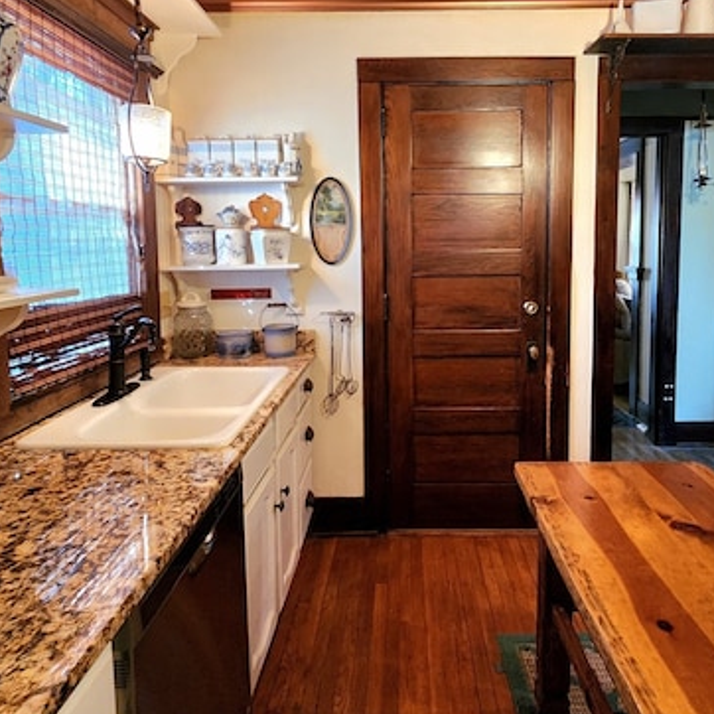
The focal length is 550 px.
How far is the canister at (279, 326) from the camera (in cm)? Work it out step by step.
Opposite edges: (279, 302), (279, 358)
True size ≈ 25.0 cm
Size in pixels = 358 − 302 = 56 px
Distance from the camera = focal length × true size / size in pixels = 550 × 25.0 / 56 = 245.5 cm
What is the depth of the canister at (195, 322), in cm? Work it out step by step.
Opposite edges: (192, 293), (192, 359)
True size ≈ 30.2 cm
Size in pixels = 359 − 293 = 66 px
Distance from the camera = focal length × true size / size in pixels = 550 × 30.2 / 66 = 251.7 cm
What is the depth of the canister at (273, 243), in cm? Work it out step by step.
Opposite edges: (250, 243), (291, 243)
True size ≈ 18.7 cm
Size in pixels = 291 − 250 = 41 px
Distance from the camera = focal length × true size / size in pixels = 550 × 18.7 / 41 = 250.9 cm
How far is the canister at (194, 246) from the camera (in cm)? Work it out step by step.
Opposite edges: (196, 225), (196, 267)
True size ≈ 19.1 cm
Size in pixels = 267 − 225 = 42 px
Distance from the camera = focal length × true size / size in pixels = 550 × 19.1 / 42 = 250.1 cm
